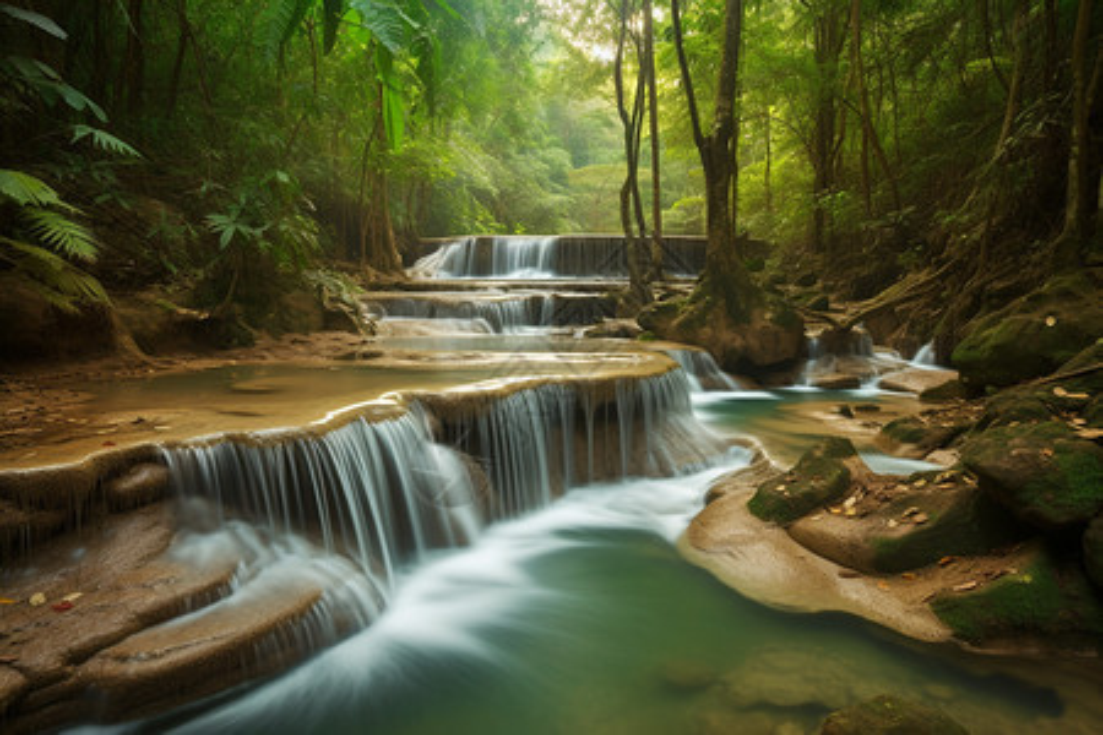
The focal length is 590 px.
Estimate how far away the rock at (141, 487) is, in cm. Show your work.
Edges: (104, 499), (170, 475)
Real span ≈ 36.0 cm
Apparent span = √((170 − 104)² + (499 − 475)²) = 70 px
Depth = focal length × real span / apparent span = 590 × 36.0 / 70 = 303.4 cm
